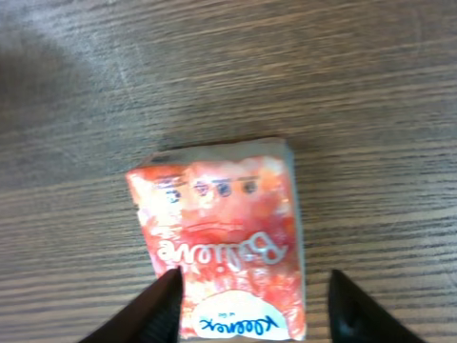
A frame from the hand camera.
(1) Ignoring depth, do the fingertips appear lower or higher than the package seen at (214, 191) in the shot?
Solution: Lower.
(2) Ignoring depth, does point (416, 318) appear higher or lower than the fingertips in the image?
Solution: Lower.
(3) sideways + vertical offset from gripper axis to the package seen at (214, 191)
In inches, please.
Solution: Left by 0.5 inches, up by 1.0 inches.
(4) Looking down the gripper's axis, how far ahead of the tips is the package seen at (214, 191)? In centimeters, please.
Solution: 1.1 centimeters.
